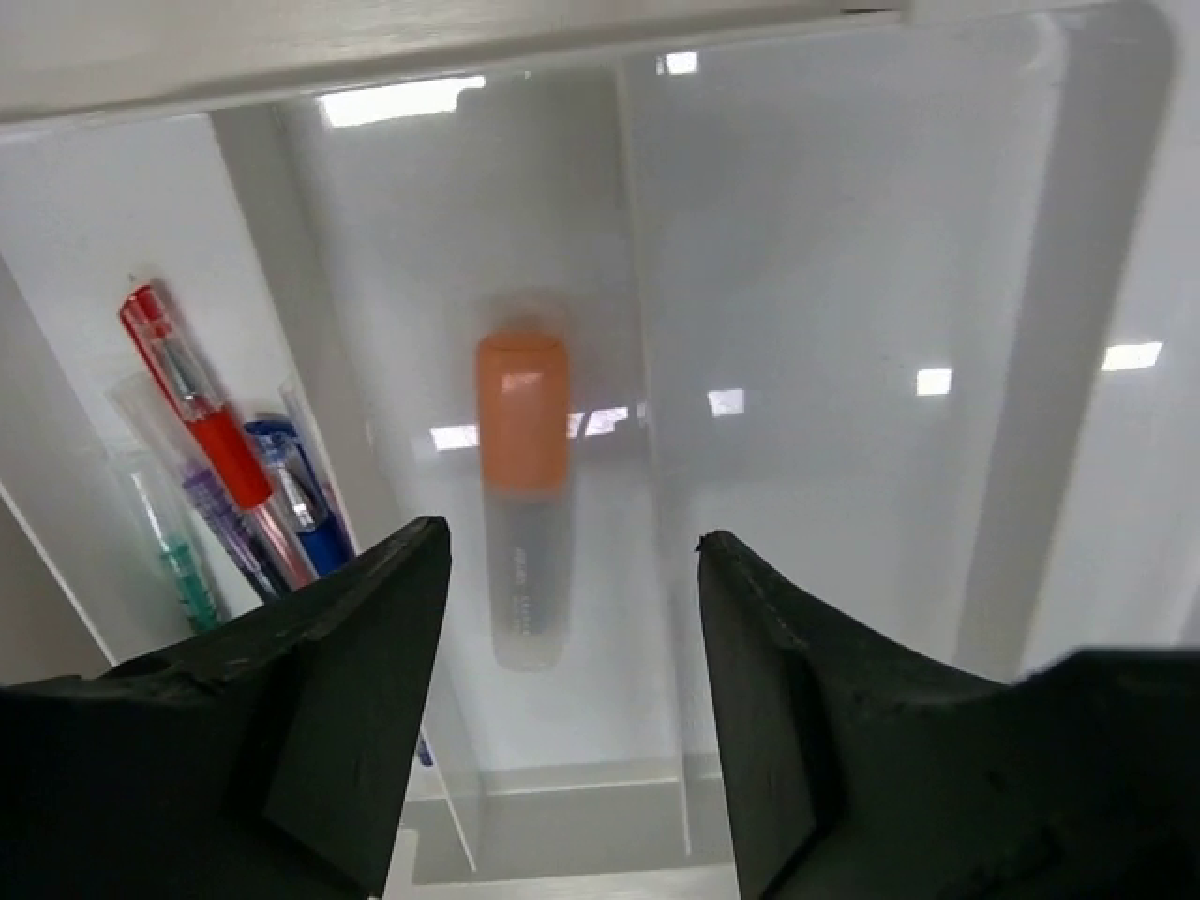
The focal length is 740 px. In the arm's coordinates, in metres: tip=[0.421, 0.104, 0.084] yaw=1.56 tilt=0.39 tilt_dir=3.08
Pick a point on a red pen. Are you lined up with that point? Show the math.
Red pen: at (160, 342)
Spot straight below the gripper: (574, 429)
Gap right in the image: about -0.108 m
Gap up in the image: about 0.021 m
Image right, in the arm's axes = (cos(yaw), sin(yaw)) = (cos(1.56), sin(1.56)) = (0.011, 1.000)
Image up, in the arm's axes = (-sin(yaw), cos(yaw)) = (-1.000, 0.011)
Move = gap right * image right + gap up * image up = -0.108 * (0.011, 1.000) + 0.021 * (-1.000, 0.011) = (-0.022, -0.108) m
Goal = tip + move = (0.421, 0.104) + (-0.022, -0.108) = (0.399, -0.004) m
Distance to move = sqrt((-0.022)^2 + (-0.108)^2) = 0.110 m
Lined up (within 0.02 m)? 0.110 >= 0.02, so no
